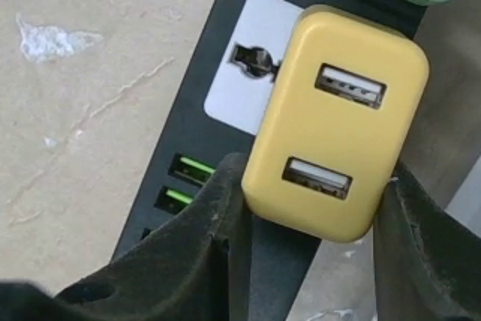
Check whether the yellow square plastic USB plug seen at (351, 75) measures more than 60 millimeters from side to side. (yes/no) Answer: no
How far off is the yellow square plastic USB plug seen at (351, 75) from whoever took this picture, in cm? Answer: 11.8
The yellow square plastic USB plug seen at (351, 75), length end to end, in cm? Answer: 4.0
